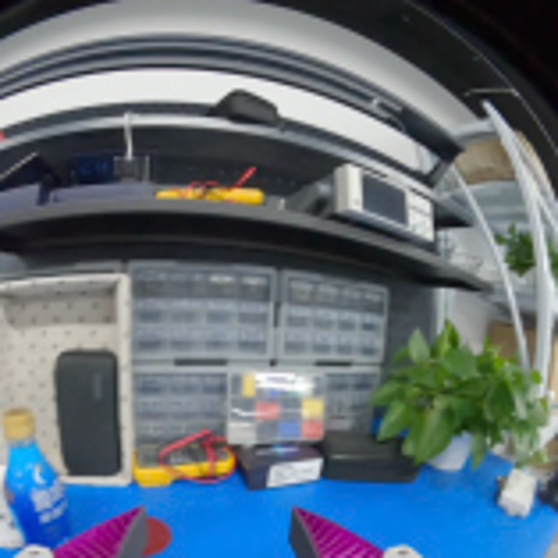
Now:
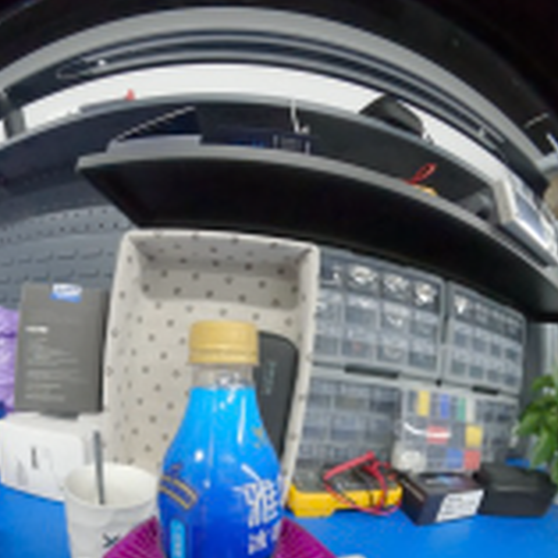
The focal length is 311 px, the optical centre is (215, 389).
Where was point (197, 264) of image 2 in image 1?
[45, 297]
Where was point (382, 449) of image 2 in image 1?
[220, 424]
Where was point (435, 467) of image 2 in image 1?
[268, 439]
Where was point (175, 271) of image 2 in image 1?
[30, 305]
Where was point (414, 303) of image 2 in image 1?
[241, 297]
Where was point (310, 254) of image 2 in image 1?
[119, 284]
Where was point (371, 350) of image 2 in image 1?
[198, 343]
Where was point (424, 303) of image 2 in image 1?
[253, 295]
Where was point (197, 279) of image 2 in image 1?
[46, 308]
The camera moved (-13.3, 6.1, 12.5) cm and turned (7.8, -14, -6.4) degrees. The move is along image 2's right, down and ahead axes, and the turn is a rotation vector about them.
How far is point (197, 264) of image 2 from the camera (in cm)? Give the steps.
In image 1: (45, 297)
Lens distortion: too large to triangulate
Depth by eye: about 42.5 cm
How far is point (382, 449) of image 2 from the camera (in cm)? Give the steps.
In image 1: (220, 424)
Lens distortion: too large to triangulate
Depth by eye: about 45.8 cm
